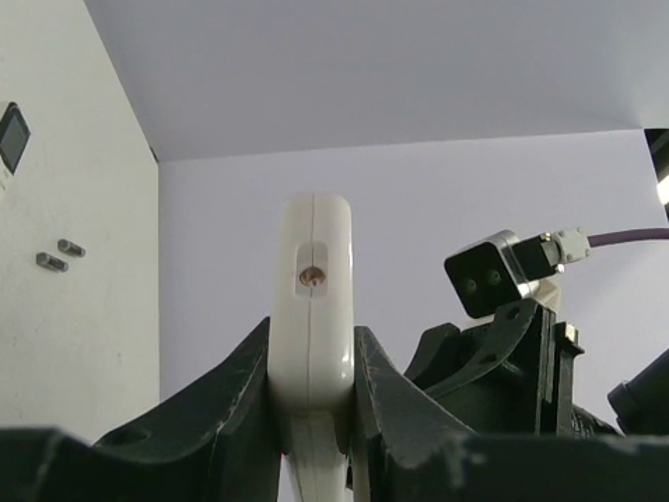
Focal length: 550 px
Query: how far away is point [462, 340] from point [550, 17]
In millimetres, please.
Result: Approximately 657 mm.
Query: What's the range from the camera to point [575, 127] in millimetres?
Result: Roughly 1009 mm from the viewpoint.
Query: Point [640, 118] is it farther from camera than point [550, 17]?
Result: yep
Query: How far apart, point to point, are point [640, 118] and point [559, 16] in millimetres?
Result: roughly 335 mm
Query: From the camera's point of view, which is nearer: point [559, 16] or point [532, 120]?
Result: Point [559, 16], by the look of it.
